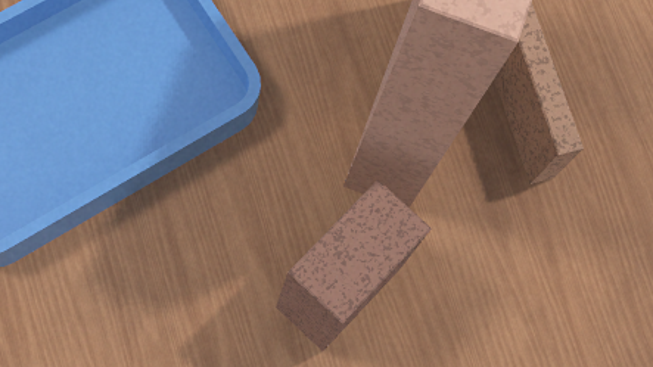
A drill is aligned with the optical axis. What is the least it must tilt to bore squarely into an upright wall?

around 72 deg

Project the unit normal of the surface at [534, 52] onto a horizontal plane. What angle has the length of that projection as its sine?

around 1 deg

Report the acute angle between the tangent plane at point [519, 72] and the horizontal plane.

around 90 deg

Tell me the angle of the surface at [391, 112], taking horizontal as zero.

around 90 deg

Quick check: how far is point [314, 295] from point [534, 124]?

around 14.9 cm

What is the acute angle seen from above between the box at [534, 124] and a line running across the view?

around 74 deg

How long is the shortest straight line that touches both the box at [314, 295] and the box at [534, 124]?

around 7.8 cm

